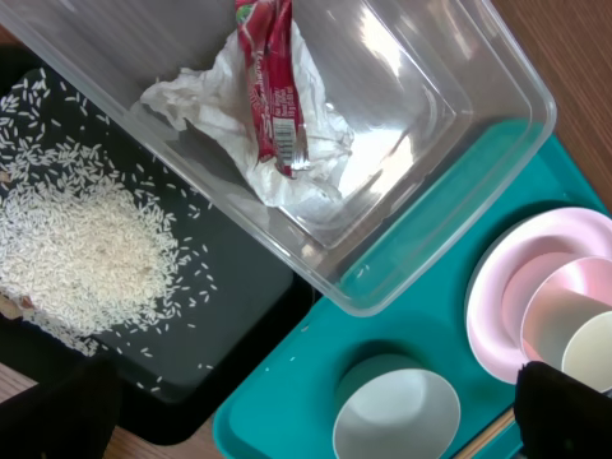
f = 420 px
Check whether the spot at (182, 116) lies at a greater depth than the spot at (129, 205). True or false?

False

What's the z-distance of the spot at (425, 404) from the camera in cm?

40.6

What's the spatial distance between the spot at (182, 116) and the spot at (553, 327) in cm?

32.6

